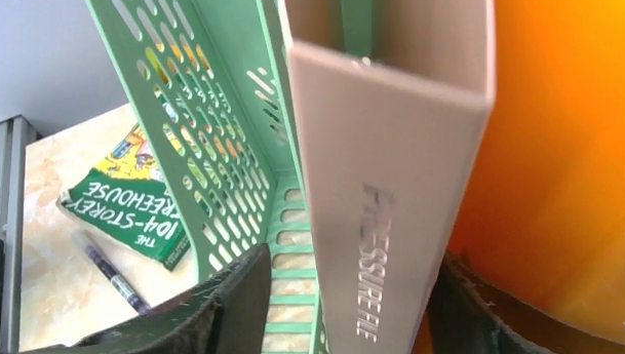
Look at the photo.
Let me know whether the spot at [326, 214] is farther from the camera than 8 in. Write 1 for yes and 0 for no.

0

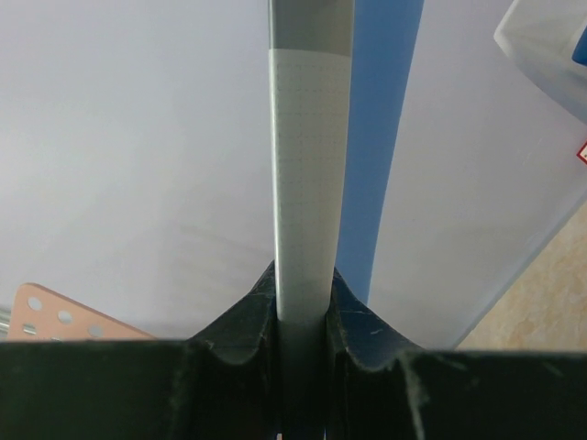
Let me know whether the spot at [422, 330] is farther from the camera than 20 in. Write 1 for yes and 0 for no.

1

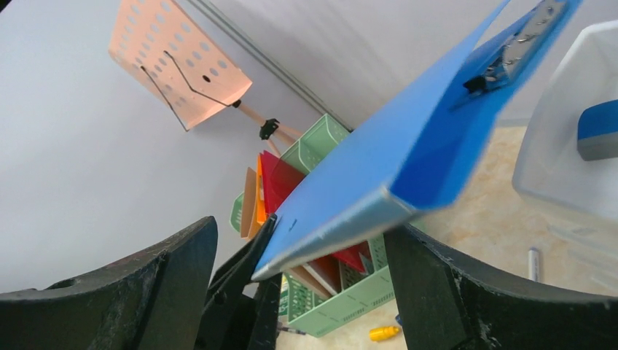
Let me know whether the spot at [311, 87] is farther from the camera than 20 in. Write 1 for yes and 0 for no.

1

